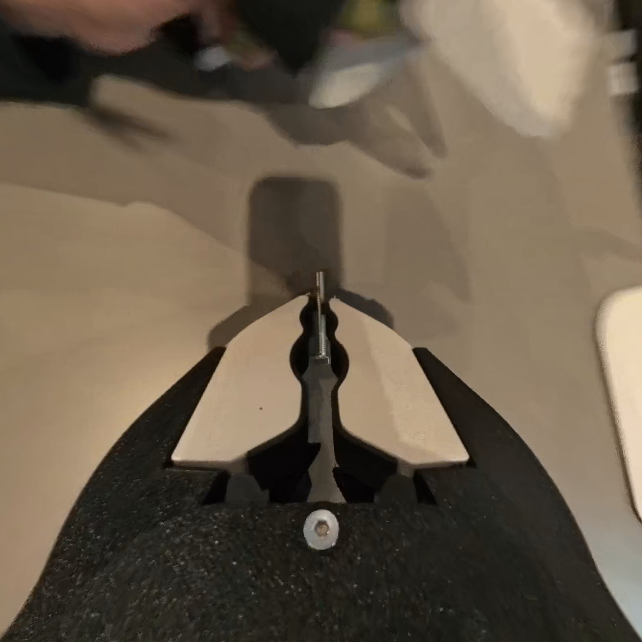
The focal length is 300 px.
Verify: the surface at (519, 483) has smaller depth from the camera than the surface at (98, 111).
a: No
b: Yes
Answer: b
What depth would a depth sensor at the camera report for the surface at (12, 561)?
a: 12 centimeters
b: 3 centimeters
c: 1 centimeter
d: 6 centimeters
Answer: a
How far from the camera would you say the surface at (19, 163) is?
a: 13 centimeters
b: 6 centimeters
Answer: a
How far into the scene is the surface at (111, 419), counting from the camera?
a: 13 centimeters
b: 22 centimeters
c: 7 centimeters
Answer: a
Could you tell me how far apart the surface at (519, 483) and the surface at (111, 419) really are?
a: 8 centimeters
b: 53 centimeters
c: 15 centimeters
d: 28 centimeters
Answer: c
